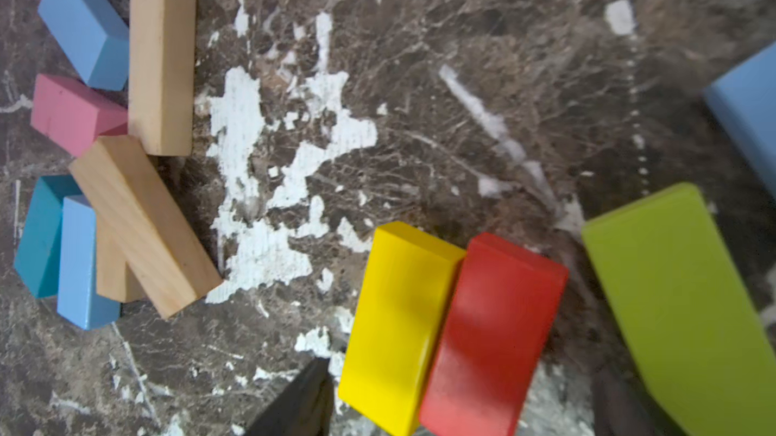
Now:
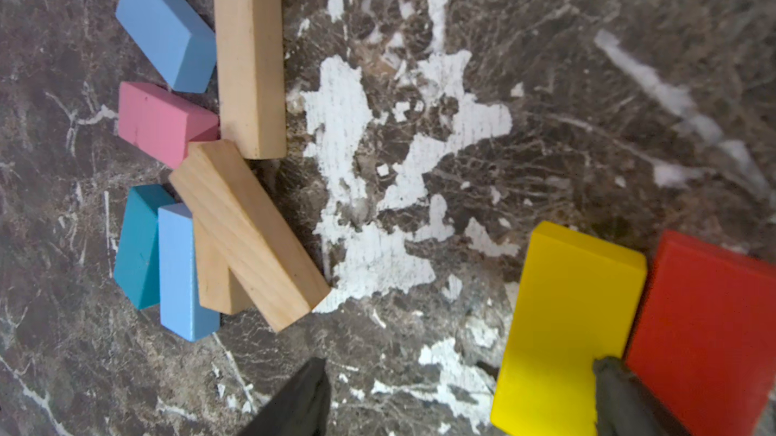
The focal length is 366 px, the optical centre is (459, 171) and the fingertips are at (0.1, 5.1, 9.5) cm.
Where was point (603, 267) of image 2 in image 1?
[423, 259]
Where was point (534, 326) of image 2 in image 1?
[373, 311]
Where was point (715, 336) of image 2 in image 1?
[501, 318]
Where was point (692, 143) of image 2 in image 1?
[505, 162]
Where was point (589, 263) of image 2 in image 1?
[414, 256]
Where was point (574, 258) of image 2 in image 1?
[404, 252]
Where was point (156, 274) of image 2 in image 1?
[56, 264]
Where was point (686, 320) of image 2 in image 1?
[482, 305]
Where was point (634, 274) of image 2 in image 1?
[445, 265]
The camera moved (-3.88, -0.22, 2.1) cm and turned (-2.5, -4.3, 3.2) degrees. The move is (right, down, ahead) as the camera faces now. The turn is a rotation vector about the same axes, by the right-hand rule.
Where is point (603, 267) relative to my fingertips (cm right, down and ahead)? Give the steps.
Same point in image 1: (423, 259)
Lens distortion: small
Without the rotation = (423, 259) rotated by (2.5, 4.3, -3.2) degrees = (455, 243)
Parallax in x = 455 - 603 = -148 px
Pixels from centre = 455 - 459 = -4 px
Depth = (focal length × move right - pixels from centre × move ahead) / parallax = (366 × (-3.88) - (-4) × 2.1) / (-148) = (-1420.08 - (-8.4)) / (-148) = -1411.68 / (-148) = 9.5 cm
Right of the camera ≈ 3.7 cm
Down from the camera ≈ 2.3 cm
Offset = (right, down, depth) - fingertips = (3.7, 2.3, 9.5) - (0.1, 5.1, 9.5) = (3.6, -2.8, 0.0) cm
Is that point where the fingertips would close? no
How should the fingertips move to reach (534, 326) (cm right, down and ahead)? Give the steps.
Same point in image 1: (373, 311)
Lens distortion: small
Without the rotation = (373, 311) rotated by (2.5, 4.3, -3.2) degrees = (410, 295)
Parallax in x = 410 - 534 = -124 px
Pixels from centre = 410 - 459 = -49 px
Depth = (focal length × move right - pixels from centre × move ahead) / parallax = (366 × (-3.88) - (-49) × 2.1) / (-124) = (-1420.08 - (-102.9)) / (-124) = -1317.18 / (-124) = 10.6 cm
Right of the camera ≈ 2.2 cm
Down from the camera ≈ 4.2 cm
Offset = (right, down, depth) - fingertips = (2.2, 4.2, 10.6) - (0.1, 5.1, 9.5) = (2.1, -0.9, 1.1) cm
Is that point where the fingertips would close? maybe
